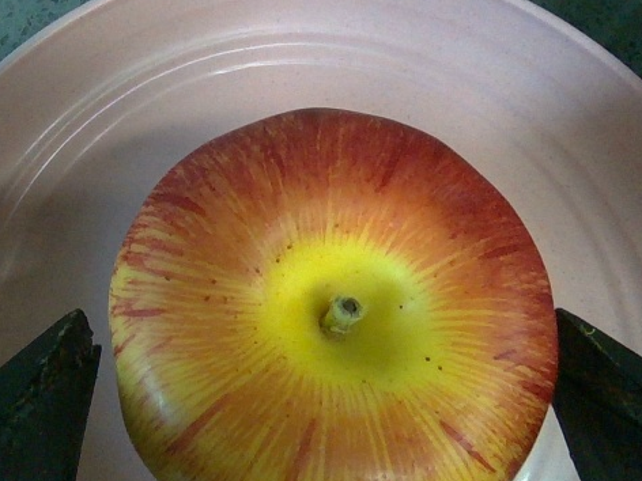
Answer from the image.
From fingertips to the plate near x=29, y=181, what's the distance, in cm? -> ~8.2 cm
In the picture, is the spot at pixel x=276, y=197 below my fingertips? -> no
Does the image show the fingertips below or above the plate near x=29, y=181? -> below
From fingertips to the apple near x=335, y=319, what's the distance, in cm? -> ~2.9 cm
